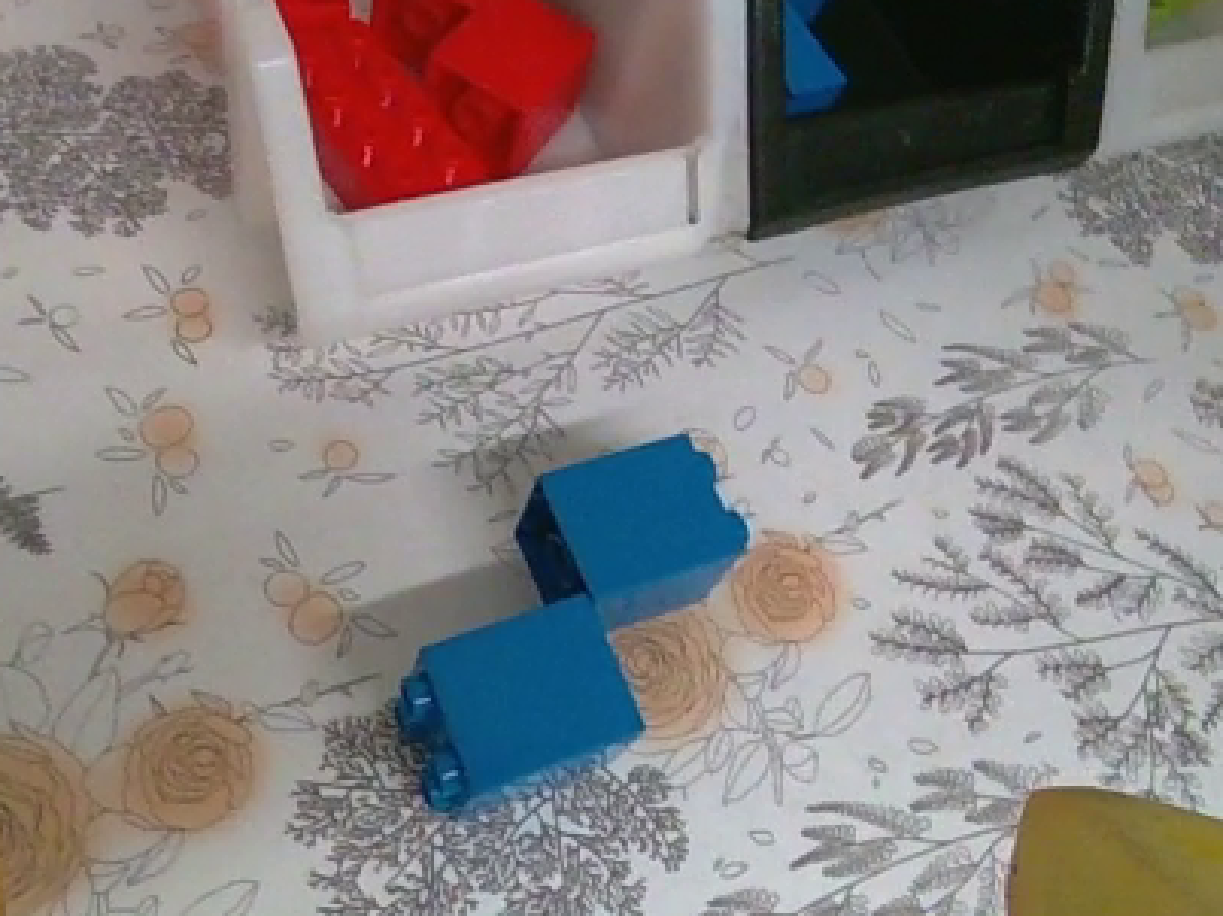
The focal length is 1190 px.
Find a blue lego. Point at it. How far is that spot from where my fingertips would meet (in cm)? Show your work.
Where the fingertips would meet: at (503, 861), depth ≈ 9.4 cm
Blue lego: at (508, 702), depth ≈ 23.8 cm
Forward = object depth − fingertip depth = 23.8 − 9.4 = 14.4 cm
Right of the fingertips ≈ 0.4 cm
Down from the fingertips ≈ 2.1 cm
Straight-line distance = √(forward² + right² + down²) = √(14.4² + 0.4² + 2.1²) = 14.6 cm
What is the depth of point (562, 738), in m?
0.236
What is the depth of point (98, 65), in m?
0.342
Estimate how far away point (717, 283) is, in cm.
33.8
